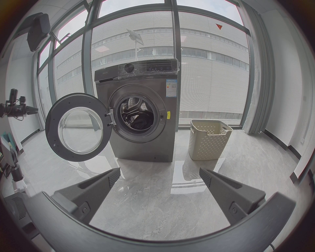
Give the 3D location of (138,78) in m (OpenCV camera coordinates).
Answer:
(-0.116, -0.292, 0.474)

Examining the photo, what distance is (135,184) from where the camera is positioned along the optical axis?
0.575m

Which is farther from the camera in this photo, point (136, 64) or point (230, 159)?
point (230, 159)

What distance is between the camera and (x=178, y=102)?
1.140m

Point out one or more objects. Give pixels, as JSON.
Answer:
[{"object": "drum", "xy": [137, 113]}]

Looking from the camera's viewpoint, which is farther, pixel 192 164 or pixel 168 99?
pixel 192 164

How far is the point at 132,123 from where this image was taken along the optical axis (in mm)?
684

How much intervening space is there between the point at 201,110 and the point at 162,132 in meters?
1.006

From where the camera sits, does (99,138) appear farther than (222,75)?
No

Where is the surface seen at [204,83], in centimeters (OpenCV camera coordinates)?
(70.8, -63.9, 109.5)

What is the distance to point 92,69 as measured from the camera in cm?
108.1

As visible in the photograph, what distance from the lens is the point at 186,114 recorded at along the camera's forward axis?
1340 mm

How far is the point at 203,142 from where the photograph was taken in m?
0.668

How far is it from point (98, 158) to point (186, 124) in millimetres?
1370

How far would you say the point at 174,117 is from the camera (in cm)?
57.2

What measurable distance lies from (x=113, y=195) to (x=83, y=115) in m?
0.594

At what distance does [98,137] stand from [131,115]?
0.294 meters

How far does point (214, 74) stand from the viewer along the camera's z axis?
1.019m
